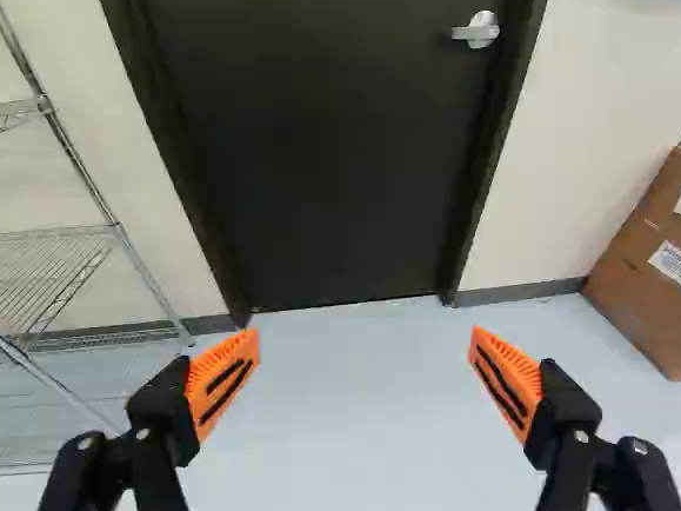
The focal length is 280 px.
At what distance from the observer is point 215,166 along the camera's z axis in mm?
901

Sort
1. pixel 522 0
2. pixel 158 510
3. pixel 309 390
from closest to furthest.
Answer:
pixel 158 510 < pixel 522 0 < pixel 309 390

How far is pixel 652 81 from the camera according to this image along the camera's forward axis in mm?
771

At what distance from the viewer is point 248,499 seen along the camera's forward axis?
720 millimetres

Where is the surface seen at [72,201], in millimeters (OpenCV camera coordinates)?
(-794, -158, 883)

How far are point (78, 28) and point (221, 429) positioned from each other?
109.0 cm

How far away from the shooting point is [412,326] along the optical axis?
1.132m

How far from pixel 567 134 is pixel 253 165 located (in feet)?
3.285

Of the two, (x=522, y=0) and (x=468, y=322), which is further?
(x=468, y=322)

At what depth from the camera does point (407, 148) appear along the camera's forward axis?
926mm

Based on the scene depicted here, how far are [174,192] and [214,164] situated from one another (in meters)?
0.151

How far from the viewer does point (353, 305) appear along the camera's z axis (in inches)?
49.03

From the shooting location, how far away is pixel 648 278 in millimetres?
957

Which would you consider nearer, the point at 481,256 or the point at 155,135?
the point at 155,135

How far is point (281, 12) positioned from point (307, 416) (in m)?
1.103

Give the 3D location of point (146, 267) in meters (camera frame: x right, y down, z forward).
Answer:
(-0.651, 0.043, 0.986)

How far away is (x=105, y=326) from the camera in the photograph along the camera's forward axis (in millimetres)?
1155
